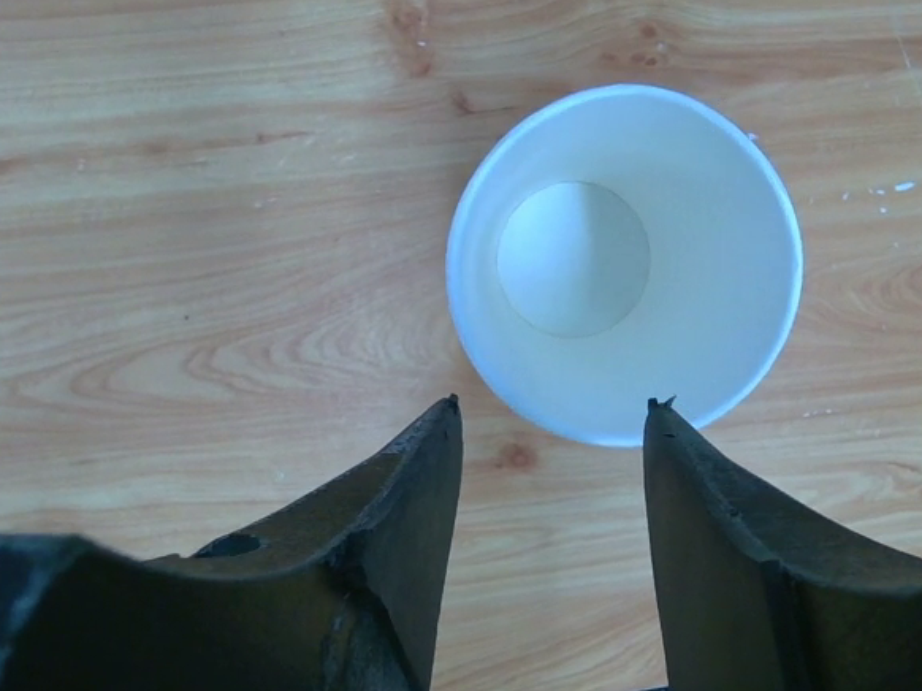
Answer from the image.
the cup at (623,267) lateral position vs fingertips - Right: 0.027 m
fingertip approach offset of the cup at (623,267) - 0.114 m
